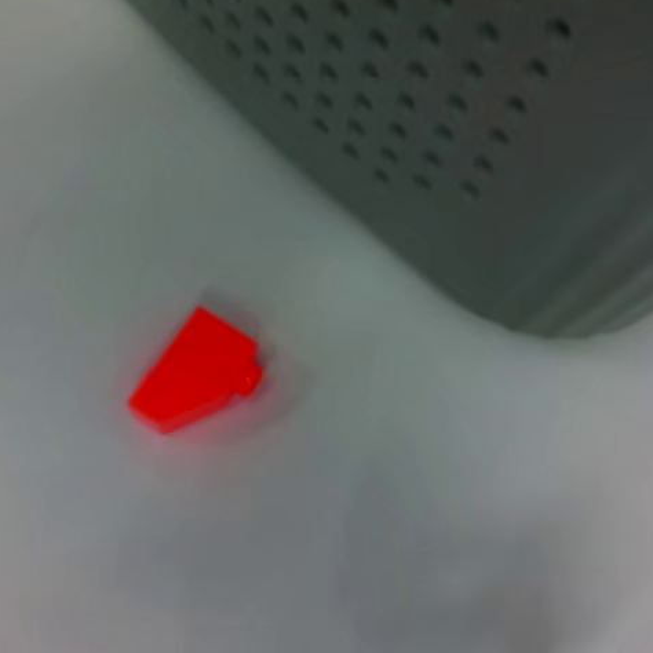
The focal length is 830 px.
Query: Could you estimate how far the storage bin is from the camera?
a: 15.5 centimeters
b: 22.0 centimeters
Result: a
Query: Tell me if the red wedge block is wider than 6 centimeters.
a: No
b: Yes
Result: a
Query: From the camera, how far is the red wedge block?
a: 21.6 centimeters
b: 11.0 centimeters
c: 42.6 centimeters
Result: a
